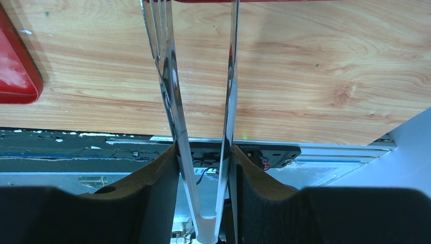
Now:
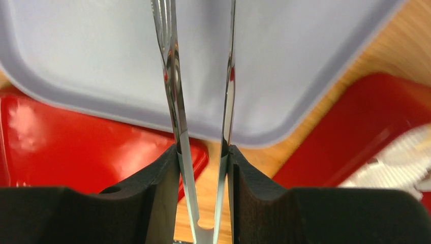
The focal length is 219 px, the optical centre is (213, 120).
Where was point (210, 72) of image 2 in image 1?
out of view
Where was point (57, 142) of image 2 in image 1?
out of view
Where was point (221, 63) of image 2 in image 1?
out of view
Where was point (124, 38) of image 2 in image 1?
out of view
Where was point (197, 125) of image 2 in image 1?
out of view
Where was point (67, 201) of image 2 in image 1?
on the gripper
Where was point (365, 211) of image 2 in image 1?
on the gripper
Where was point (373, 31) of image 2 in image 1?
out of view
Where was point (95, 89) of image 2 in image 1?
out of view
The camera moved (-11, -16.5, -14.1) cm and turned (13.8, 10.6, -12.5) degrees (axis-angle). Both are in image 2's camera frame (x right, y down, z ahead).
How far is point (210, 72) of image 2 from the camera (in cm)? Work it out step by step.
Match in image 1: out of view, so can't triangulate
Depth ≈ 16.3 cm
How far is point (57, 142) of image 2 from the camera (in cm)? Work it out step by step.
Match in image 1: out of view, so can't triangulate
Depth ≈ 20.3 cm
